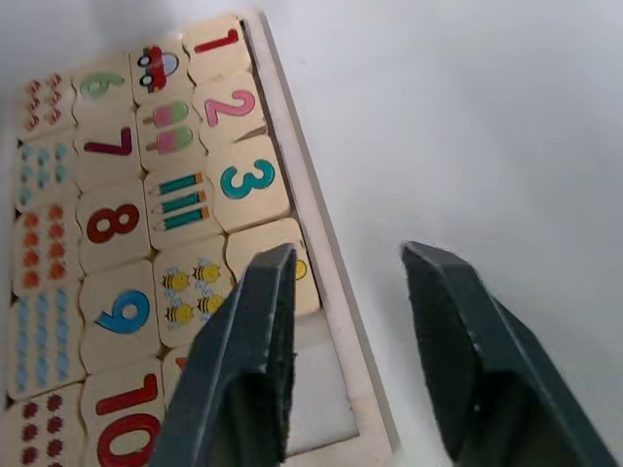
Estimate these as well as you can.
Of the spot at x=208, y=161 and the spot at x=457, y=443, the lower depth value goes to the spot at x=457, y=443.
Seen from the camera, the spot at x=311, y=191 lies at a depth of 14.1 centimeters.
A straight line from the spot at x=474, y=69 to the spot at x=311, y=191 would be 8.4 centimeters long.
The spot at x=474, y=69 lies at roughly 15.2 centimeters from the camera.
The difference in camera distance, the spot at x=482, y=18 minus the spot at x=342, y=221, is 2.5 centimeters.
In this image, the depth of the spot at x=446, y=26 is roughly 16.1 centimeters.
Measured point to point, the spot at x=482, y=18 and the spot at x=208, y=161 are 13.1 centimeters apart.
